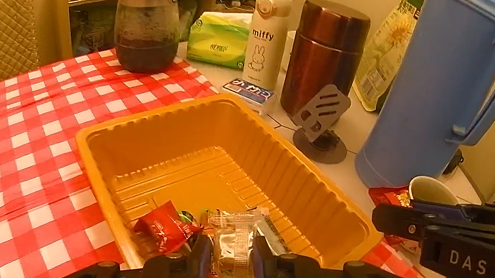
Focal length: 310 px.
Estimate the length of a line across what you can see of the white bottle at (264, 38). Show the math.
Actual span ≈ 6.3 cm
Endpoints: (249, 35), (285, 42)
Apparent span = √((285 − 249)² + (42 − 35)²) = 37 px
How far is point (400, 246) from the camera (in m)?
0.330
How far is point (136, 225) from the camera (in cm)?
29.7
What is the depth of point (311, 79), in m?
0.462
